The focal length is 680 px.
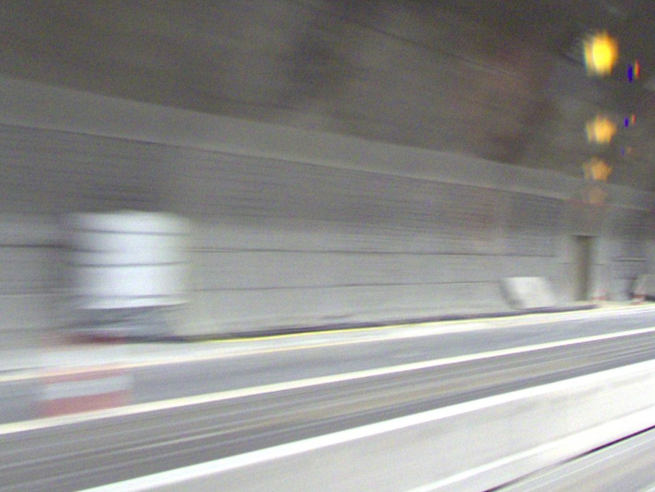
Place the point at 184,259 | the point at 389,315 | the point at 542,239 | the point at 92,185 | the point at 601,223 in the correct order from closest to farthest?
the point at 92,185, the point at 184,259, the point at 389,315, the point at 542,239, the point at 601,223

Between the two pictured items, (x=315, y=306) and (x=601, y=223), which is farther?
(x=601, y=223)

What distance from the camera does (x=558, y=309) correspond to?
1785 centimetres

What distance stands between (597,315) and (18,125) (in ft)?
46.6

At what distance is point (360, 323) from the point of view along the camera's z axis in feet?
42.2

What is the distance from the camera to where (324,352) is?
405 inches

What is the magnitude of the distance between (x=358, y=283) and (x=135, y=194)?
5469mm

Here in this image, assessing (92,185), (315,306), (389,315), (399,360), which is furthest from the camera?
(389,315)

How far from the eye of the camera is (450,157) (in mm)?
16031

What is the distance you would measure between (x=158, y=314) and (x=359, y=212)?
5582mm

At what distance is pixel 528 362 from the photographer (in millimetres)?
9731

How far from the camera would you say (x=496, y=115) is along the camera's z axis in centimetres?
1628

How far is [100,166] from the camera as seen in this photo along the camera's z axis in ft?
33.9

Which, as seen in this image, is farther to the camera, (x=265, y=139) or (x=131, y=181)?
(x=265, y=139)

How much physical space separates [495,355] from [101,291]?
5829 mm

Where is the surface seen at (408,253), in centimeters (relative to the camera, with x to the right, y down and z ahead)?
(182, 18, 1573)

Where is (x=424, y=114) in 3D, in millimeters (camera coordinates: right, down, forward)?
(2047, -2685, 14760)

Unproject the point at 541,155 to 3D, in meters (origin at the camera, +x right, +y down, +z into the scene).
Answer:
(5.61, -2.29, 18.55)

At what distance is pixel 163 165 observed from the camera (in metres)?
11.1

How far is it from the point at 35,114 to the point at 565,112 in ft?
43.8

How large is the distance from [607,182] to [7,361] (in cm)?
1885

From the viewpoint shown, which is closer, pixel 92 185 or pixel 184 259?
pixel 92 185

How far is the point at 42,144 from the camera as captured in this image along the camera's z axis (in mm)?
9640
